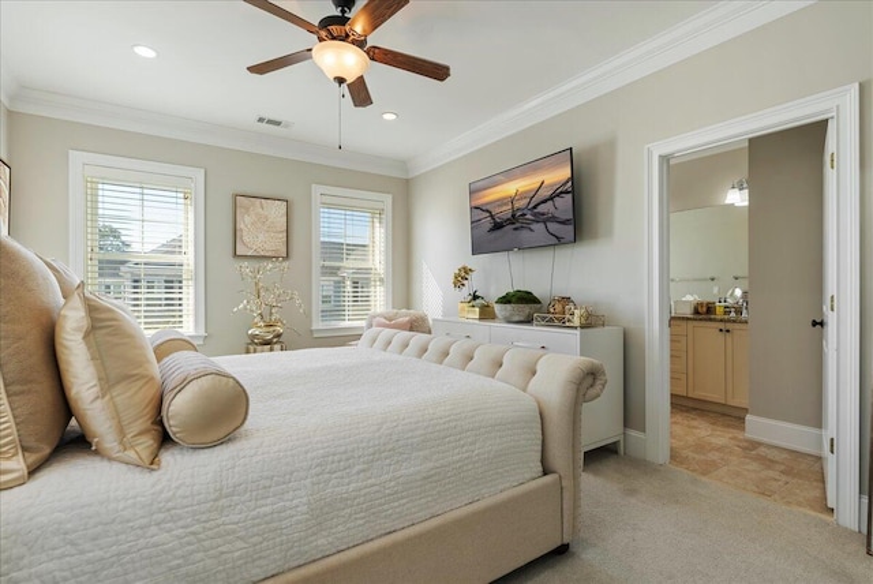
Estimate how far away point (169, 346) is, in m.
1.832
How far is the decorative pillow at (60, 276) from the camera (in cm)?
134.5
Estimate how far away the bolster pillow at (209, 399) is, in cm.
112.3
